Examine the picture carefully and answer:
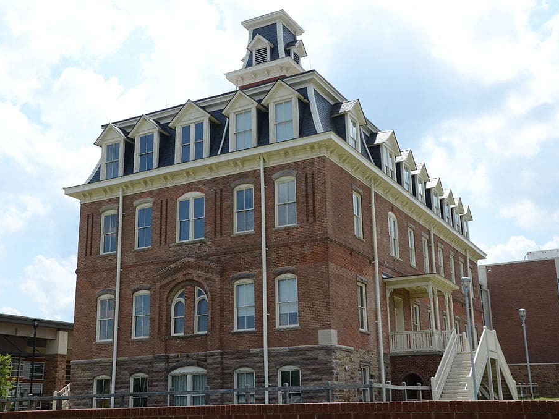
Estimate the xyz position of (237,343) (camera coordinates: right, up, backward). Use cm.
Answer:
(-166, -526, -2661)

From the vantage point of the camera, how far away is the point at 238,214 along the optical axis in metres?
28.1

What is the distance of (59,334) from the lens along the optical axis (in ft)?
151

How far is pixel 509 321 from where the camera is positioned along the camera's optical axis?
5080cm

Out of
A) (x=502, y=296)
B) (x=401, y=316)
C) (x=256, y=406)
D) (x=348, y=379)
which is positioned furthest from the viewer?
(x=502, y=296)

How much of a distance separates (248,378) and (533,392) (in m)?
28.1

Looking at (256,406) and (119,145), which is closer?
(256,406)

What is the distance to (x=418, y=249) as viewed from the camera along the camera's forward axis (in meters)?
35.3

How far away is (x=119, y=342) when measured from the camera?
2940cm

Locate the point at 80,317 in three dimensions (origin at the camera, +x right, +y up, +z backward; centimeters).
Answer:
(-916, -496, -3107)

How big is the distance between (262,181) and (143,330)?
8.41 metres

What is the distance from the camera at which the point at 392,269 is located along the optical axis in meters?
31.2

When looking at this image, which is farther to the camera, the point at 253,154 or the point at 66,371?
the point at 66,371

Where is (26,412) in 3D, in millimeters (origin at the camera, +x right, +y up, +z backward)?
(-6692, -5368, -17852)

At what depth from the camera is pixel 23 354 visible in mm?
43989

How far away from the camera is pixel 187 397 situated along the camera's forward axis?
27.2 m

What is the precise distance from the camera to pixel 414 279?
2914 centimetres

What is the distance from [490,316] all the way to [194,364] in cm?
3109

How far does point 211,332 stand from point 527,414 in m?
17.5

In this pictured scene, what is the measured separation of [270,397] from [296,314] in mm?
3220

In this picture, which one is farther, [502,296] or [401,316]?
[502,296]

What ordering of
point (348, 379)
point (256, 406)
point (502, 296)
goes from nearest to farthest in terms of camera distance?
point (256, 406) < point (348, 379) < point (502, 296)

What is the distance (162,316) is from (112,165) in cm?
797
